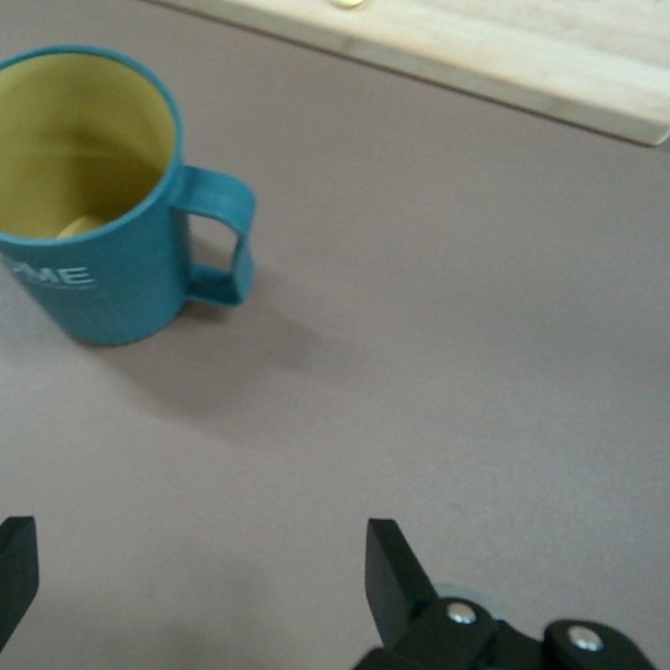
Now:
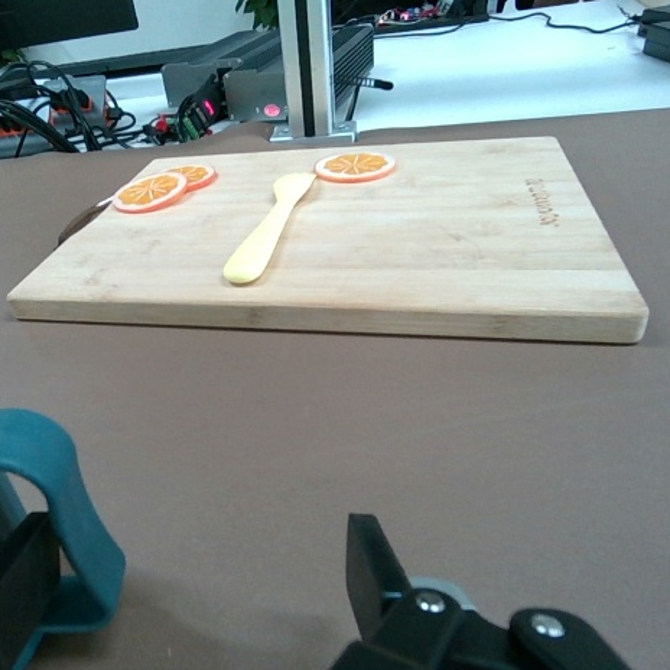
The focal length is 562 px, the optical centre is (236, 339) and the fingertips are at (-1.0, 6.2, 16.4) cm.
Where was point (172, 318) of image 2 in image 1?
[272, 27]
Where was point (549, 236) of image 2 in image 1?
[643, 14]
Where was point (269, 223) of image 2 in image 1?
out of view
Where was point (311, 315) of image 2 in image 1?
[399, 57]
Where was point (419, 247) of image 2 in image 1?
out of view
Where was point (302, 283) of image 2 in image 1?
[400, 19]
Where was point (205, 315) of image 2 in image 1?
[304, 33]
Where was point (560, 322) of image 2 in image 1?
[606, 116]
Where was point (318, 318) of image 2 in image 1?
[405, 61]
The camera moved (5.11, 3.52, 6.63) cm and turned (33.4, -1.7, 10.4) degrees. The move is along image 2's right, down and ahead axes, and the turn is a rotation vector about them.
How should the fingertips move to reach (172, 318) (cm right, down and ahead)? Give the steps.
Match in image 1: (272, 27)
Lens distortion: small
Corrected for the turn = (272, 27) rotated by (-33.4, 1.7, -10.4) degrees = (262, 378)
Shift in x = 262 − 172 = 90 px
Pixels from centre = 262 − 236 = 26 px
Depth = (focal length × move right − pixels from centre × move ahead) / shift = (562 × 5.11 − 26 × 6.63) / 90 = (2871.82 − 172.38) / 90 = 2699.44 / 90 = 30.0 cm
Right of the camera = (x − centre x) × depth / focal length = (172 − 236) × 30.0 / 562 = -3.4 cm
Down from the camera = (y − centre y) × depth / focal length = (318 − 339) × 30.0 / 562 = -1.1 cm
From the fingertips = (right, down, depth) − fingertips = (-3.4, -1.1, 30.0) − (-1.0, 6.2, 16.4) = (-2.4, -7.3, 13.6) cm
Would closing now pinch that exact spot? no
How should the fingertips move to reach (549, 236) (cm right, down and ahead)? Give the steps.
Match in image 1: (643, 14)
Lens distortion: small
Corrected for the turn = (643, 14) rotated by (-33.4, 1.7, -10.4) degrees = (571, 311)
Shift in y = 311 − 236 = 75 px
Pixels from centre = 311 − 339 = -28 px
Depth = (focal length × move down − pixels from centre × move ahead) / shift = (562 × 3.52 − (-28) × 6.63) / 75 = (1978.24 − (-185.64)) / 75 = 2163.88 / 75 = 28.9 cm
Right of the camera = (x − centre x) × depth / focal length = (549 − 236) × 28.9 / 562 = 16.1 cm
Down from the camera = (y − centre y) × depth / focal length = (236 − 339) × 28.9 / 562 = -5.3 cm
From the fingertips = (right, down, depth) − fingertips = (16.1, -5.3, 28.9) − (-1.0, 6.2, 16.4) = (17.1, -11.5, 12.5) cm
Would closing now pinch that exact spot? no
